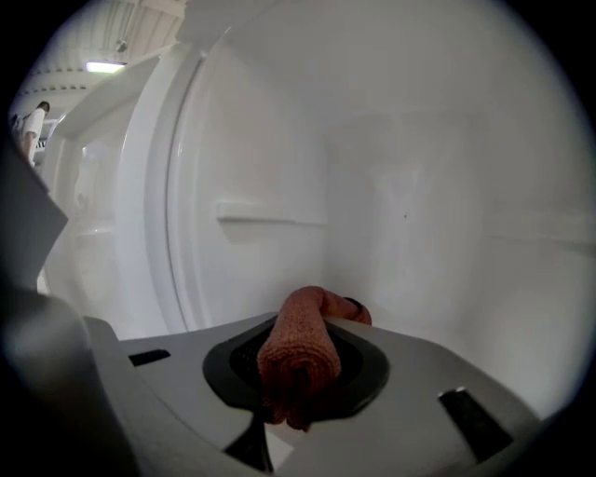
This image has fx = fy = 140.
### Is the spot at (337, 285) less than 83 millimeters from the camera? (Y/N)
N

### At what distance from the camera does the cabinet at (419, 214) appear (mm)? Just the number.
120

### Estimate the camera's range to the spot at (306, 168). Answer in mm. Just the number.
146

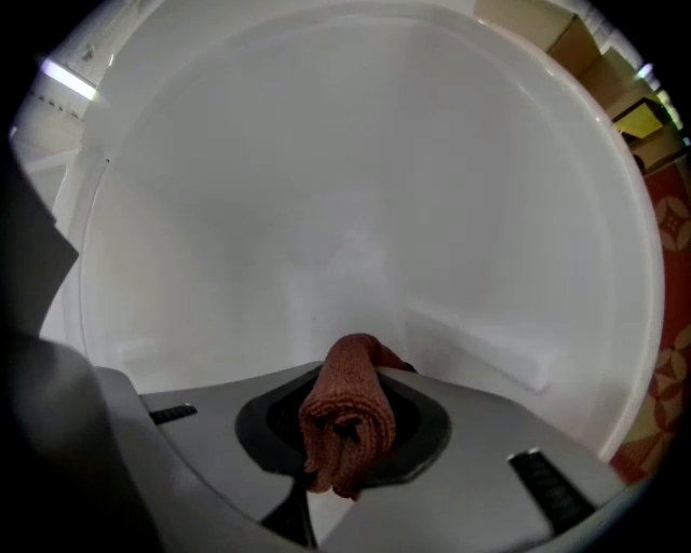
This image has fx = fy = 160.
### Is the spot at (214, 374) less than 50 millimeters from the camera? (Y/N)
N

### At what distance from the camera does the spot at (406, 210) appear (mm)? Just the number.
160

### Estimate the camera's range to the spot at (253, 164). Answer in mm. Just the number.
111

